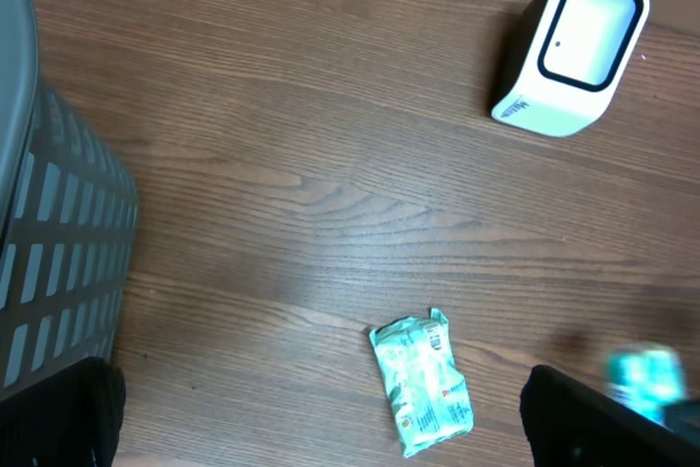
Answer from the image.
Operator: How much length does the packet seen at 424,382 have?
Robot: 0.11 m.
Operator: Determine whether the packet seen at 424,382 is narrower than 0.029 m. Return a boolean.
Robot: False
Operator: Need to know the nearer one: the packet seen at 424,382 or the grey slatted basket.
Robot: The grey slatted basket.
